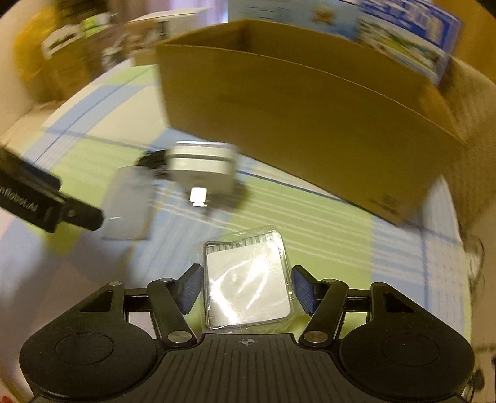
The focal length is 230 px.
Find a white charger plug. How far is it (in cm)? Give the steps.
Location: (202, 167)
Edge pixels: (168, 172), (234, 175)
Span in the image = √((234 - 168)² + (175 - 172)²) = 66 px
Actual span ≈ 5.9 cm
Depth = focal length · actual span / span in the image = 230 · 5.9 / 66 = 20.6 cm
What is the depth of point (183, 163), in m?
0.191
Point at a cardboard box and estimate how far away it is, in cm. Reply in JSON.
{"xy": [319, 107], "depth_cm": 17.7}
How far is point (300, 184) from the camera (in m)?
0.254
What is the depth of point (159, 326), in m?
0.062
